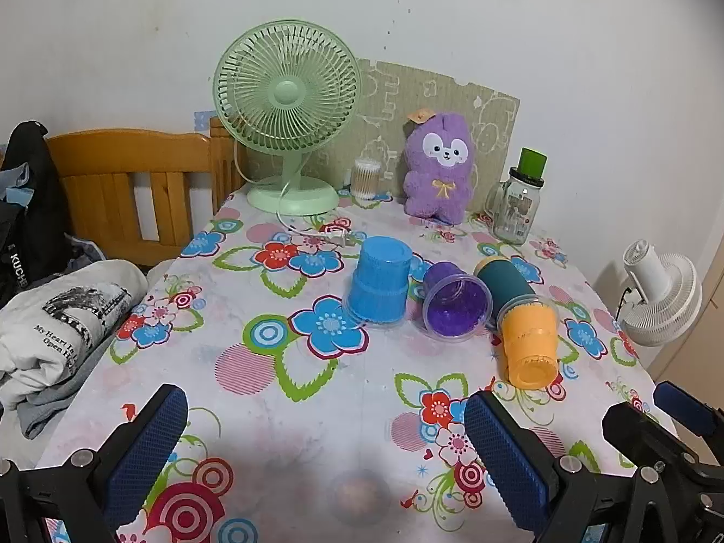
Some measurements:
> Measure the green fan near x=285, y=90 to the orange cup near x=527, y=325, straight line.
~423 millimeters
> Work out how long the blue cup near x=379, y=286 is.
~91 millimeters
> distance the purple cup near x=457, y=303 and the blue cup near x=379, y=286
~119 millimeters
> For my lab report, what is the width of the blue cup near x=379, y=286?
~58 millimeters
